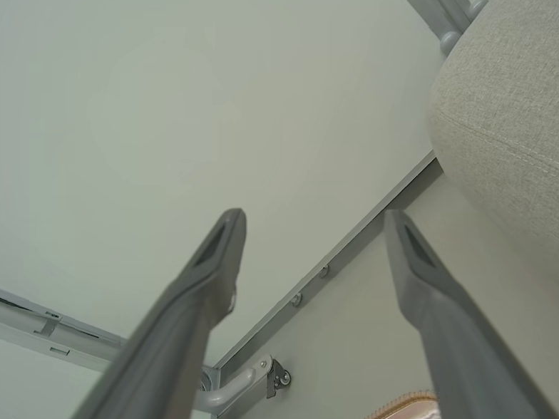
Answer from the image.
Operator: what is distance of the spot at pixel (191, 199) to the camera
In cm, please.
Robot: 71.1 cm
Operator: what is distance of the spot at pixel (516, 154) to the camera
In cm, please.
Robot: 24.8 cm
Operator: what is distance of the spot at pixel (121, 193) to the camera
In cm, please.
Robot: 68.8 cm
